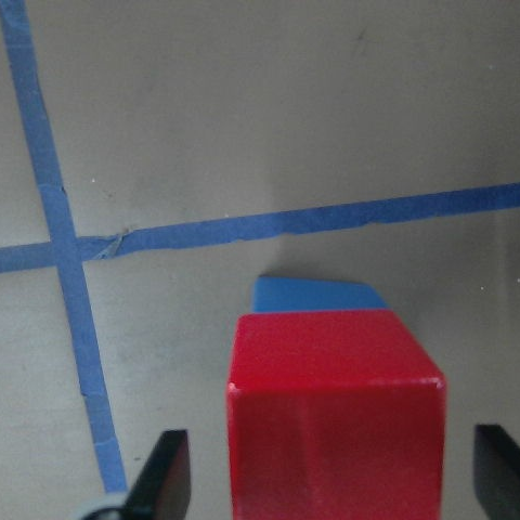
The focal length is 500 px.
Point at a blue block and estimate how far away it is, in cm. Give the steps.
Location: (275, 295)
Opposite edges: (254, 295), (378, 295)
Span in the image = 378 - 254 = 124 px
True span ≈ 4.9 cm
Distance from the camera = focal length · true span / span in the image = 500 · 4.9 / 124 = 19.8 cm
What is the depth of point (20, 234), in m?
0.197
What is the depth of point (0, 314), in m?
0.204
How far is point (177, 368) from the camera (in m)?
0.212
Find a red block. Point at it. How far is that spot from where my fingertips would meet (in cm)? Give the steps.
Where the fingertips would meet: at (328, 441), depth ≈ 16.0 cm
Red block: at (336, 395), depth ≈ 11.0 cm
Ahead = object depth - fingertip depth = 11.0 - 16.0 = -5.0 cm
Right of the fingertips ≈ -0.2 cm
Down from the fingertips ≈ -2.8 cm
Total distance = √(ahead² + right² + down²) = √((-5.0)² + (-0.2)² + (-2.8)²) = 5.7 cm
